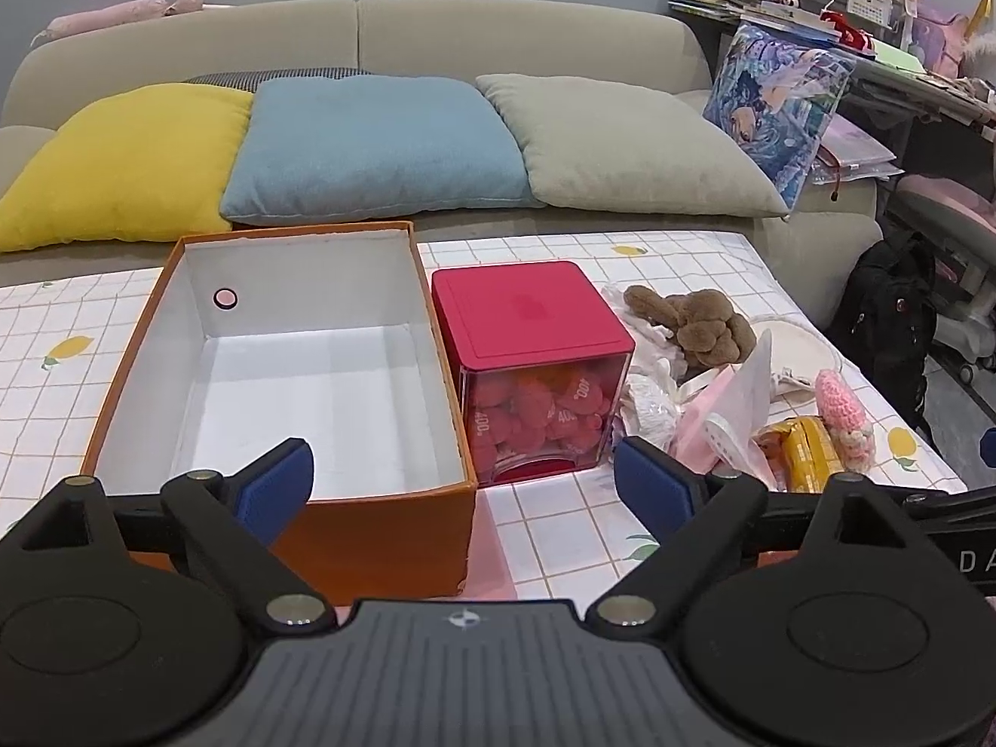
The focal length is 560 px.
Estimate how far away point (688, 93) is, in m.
1.405
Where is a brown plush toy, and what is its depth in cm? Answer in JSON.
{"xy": [714, 334], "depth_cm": 43.0}
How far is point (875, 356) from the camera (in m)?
0.826
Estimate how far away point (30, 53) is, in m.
1.032
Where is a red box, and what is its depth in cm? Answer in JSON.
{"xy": [537, 347], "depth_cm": 35.3}
